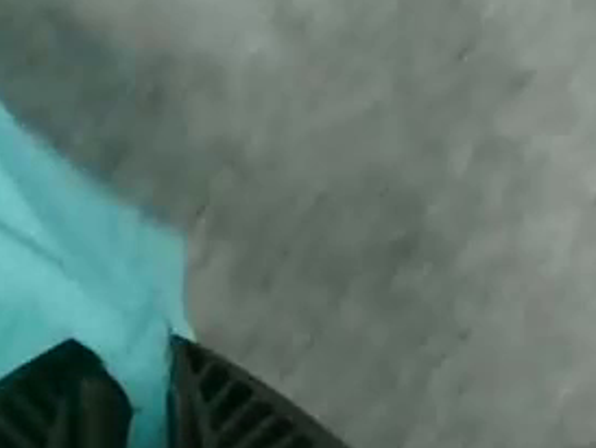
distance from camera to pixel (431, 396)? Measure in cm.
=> 27.9 cm.
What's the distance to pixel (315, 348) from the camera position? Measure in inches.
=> 10.3 in.
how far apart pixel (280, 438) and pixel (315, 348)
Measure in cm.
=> 15.3 cm.
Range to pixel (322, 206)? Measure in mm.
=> 260 mm.
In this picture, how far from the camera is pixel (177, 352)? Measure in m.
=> 0.123 m.
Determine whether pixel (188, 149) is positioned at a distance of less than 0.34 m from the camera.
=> Yes.
